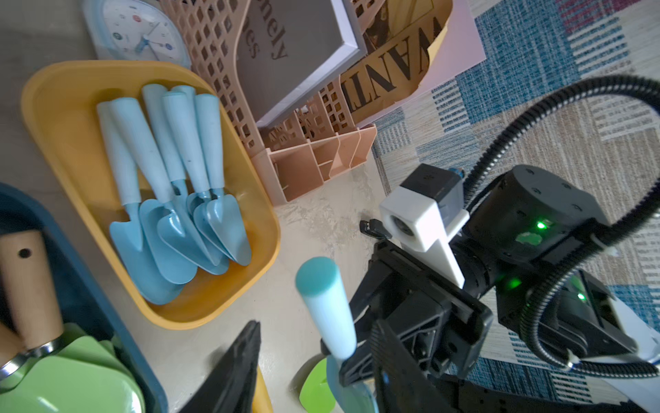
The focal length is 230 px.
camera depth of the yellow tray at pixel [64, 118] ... 21 cm
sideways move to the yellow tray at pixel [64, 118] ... 23 cm left
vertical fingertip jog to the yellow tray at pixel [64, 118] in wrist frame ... 6 cm up
